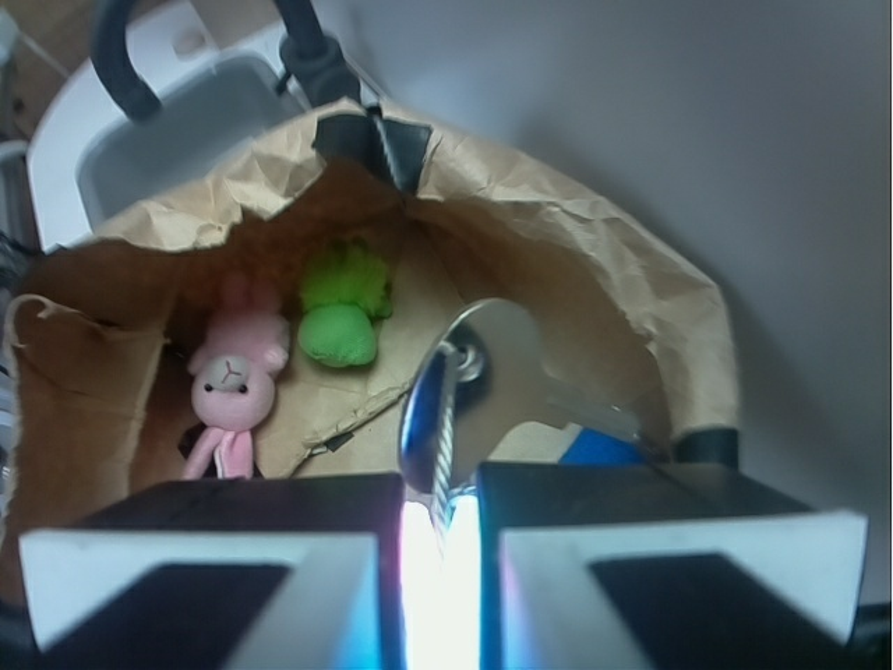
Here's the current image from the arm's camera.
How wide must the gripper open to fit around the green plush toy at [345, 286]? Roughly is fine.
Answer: About 4 cm.
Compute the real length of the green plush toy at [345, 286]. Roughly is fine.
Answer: Roughly 6 cm at its longest.
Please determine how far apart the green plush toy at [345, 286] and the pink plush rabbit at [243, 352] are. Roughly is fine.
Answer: Looks like 6 cm.
